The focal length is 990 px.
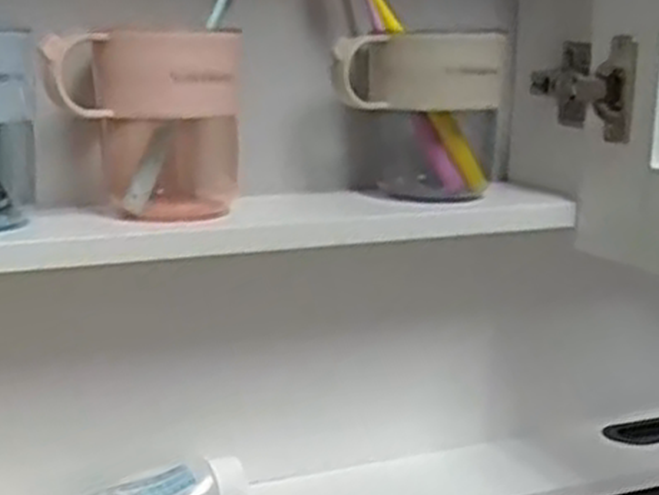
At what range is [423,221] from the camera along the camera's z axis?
2.198 feet

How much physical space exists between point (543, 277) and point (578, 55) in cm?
14.3

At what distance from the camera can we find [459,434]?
750mm

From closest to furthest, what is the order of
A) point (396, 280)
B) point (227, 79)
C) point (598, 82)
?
1. point (227, 79)
2. point (598, 82)
3. point (396, 280)

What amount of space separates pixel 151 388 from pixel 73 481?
8.9cm

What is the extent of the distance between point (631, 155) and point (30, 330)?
0.415 metres

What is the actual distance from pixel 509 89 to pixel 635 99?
0.147m

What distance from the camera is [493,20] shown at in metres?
0.717

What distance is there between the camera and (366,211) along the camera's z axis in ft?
2.199

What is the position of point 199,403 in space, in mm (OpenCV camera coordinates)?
(-98, 118, 733)

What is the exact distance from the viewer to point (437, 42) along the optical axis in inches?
23.79

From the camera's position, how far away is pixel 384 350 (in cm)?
73.3

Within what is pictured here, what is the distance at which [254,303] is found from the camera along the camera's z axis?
72.1 cm

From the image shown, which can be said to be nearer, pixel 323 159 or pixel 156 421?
pixel 323 159

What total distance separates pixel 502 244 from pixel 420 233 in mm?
54

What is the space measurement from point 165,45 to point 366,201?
188 millimetres

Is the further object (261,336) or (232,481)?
(261,336)

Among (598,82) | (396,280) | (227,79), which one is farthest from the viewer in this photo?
(396,280)

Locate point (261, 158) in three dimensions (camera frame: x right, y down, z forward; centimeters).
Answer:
(-4.6, -5.9, 66.4)

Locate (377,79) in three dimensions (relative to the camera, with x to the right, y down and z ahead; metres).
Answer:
(0.029, -0.104, 0.626)

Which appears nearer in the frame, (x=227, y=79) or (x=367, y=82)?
(x=227, y=79)

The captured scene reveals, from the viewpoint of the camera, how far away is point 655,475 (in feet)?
2.318

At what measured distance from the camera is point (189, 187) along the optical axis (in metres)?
0.567
